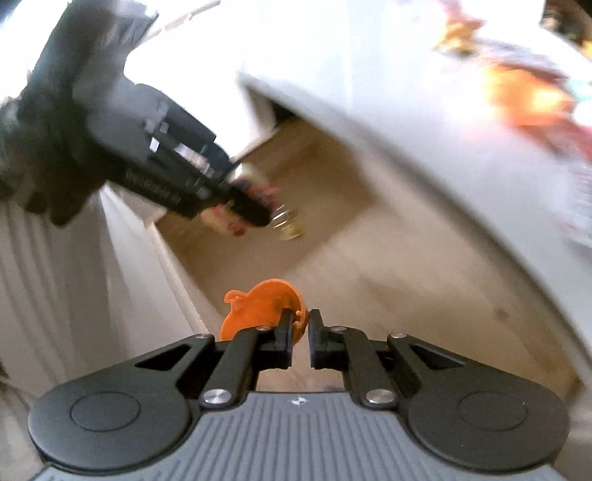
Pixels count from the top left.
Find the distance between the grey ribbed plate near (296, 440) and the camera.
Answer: 43 millimetres
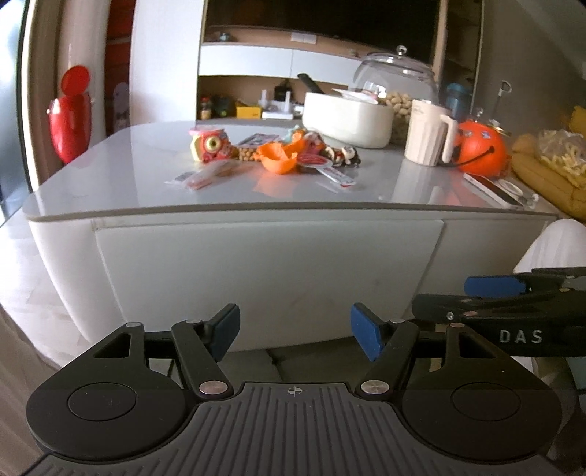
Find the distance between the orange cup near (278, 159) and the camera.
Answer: 375 millimetres
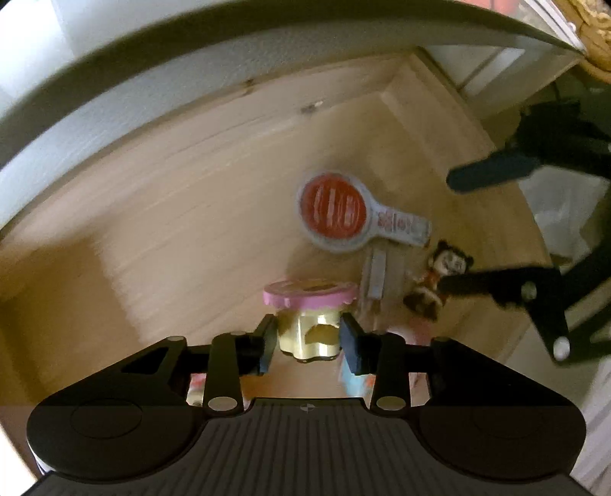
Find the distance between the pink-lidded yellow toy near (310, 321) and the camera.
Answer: 131 millimetres
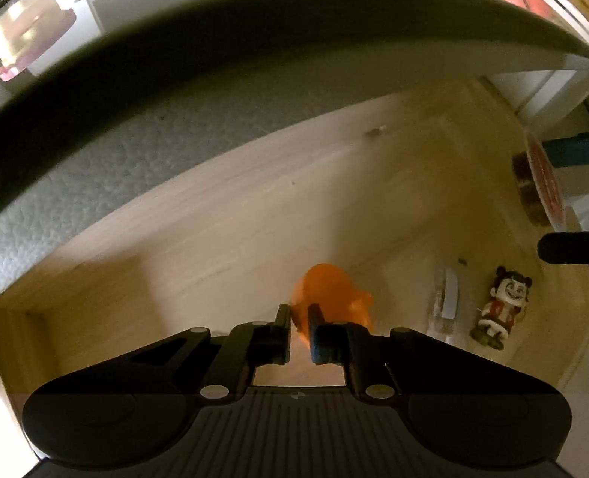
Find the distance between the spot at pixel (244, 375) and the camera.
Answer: 70 millimetres
